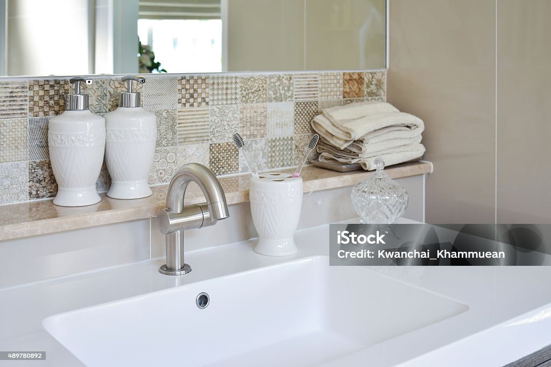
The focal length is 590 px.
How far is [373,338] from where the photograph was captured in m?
1.08

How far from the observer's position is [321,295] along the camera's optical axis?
1.19 m

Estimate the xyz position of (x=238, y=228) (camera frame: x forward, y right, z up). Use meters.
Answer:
(1.28, -0.08, -0.10)

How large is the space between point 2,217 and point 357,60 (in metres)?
0.97

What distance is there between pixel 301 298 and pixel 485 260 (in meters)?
0.40

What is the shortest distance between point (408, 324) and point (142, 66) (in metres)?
0.73

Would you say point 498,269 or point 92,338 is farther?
point 498,269

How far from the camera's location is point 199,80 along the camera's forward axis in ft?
4.28

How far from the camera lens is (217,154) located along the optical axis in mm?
1362

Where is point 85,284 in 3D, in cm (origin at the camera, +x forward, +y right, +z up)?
(105, -34, -18)

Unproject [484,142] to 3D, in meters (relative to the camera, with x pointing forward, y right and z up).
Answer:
(1.42, 0.50, 0.10)

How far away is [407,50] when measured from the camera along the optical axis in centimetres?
158

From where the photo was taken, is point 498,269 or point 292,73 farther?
point 292,73

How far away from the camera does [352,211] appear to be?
146 cm

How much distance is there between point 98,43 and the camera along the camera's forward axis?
1156 mm

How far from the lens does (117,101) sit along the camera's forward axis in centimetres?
120

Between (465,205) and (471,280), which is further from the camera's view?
(465,205)

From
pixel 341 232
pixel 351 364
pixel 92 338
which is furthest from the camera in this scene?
pixel 341 232

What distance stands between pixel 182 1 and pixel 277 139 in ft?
1.30

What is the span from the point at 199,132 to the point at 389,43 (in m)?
0.63

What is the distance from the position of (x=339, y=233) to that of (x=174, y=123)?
45cm

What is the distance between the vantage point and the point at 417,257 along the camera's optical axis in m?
1.25

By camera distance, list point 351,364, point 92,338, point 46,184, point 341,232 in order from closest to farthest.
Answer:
point 351,364, point 92,338, point 46,184, point 341,232
